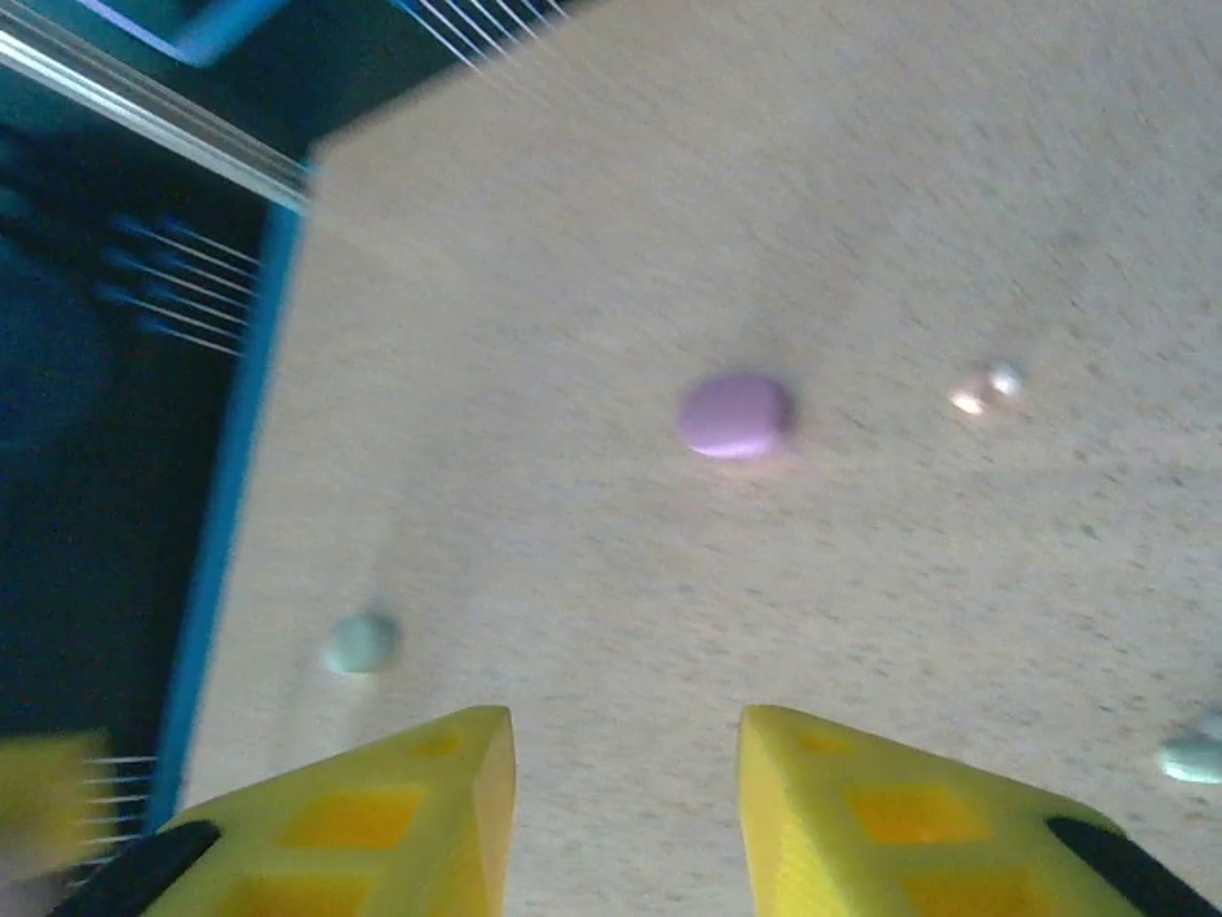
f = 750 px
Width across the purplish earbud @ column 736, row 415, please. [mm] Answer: approximately 59 millimetres
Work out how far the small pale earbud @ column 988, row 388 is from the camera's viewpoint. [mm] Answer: approximately 333 millimetres
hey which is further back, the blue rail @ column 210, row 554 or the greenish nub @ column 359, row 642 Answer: the blue rail
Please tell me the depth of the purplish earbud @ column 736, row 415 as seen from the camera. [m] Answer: approximately 0.382 metres
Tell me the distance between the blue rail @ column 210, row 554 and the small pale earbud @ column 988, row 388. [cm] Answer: approximately 75.6 centimetres
